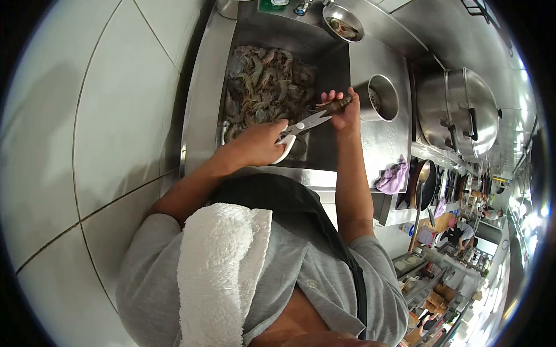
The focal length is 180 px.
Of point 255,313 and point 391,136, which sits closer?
point 255,313

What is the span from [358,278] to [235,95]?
2.351 ft

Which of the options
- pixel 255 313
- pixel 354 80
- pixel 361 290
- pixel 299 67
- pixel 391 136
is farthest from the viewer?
pixel 299 67

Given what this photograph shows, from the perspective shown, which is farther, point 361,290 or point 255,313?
point 361,290

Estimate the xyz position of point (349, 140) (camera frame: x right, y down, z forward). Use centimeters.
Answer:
(15.9, -7.4, 37.0)

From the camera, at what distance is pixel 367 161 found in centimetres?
57.8

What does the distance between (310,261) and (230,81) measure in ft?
2.306

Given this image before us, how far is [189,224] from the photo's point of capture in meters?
0.157

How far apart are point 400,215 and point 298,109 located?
0.779 m

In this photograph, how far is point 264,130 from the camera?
325mm

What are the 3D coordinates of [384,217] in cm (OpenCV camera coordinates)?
(55.0, 22.3, 78.8)

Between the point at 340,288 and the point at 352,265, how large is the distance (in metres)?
0.055

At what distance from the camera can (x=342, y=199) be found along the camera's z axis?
1.231 ft

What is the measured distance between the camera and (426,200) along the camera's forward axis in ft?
2.520

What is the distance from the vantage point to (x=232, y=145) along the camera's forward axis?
0.999ft

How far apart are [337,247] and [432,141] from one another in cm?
82.6

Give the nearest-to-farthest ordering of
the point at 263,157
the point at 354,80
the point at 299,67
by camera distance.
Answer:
the point at 263,157 → the point at 354,80 → the point at 299,67

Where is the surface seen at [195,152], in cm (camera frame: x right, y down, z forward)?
(-20.9, -5.3, 41.9)

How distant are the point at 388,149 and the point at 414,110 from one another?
275 millimetres

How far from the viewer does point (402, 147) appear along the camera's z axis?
62.6 centimetres

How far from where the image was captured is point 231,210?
178mm

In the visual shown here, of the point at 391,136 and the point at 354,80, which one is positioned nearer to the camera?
the point at 354,80

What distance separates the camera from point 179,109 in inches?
18.49
